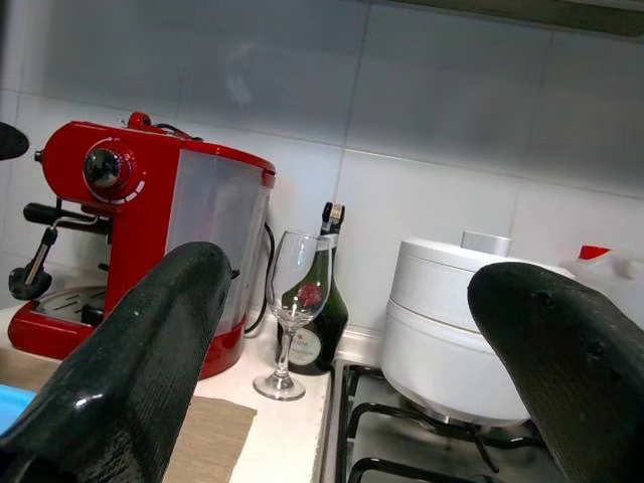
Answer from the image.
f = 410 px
Estimate how far from the lens the spot at (146, 349) is. Report lengths in millimeters. Number only.
=> 61
What's the range from the camera to the spot at (119, 255)? Report lengths in millimeters. Number only.
=> 455
Please tell me the depth of the dark bottle at pixel (324, 301) as seen from the camera. Report lengths in millimeters. Number only.
=> 491
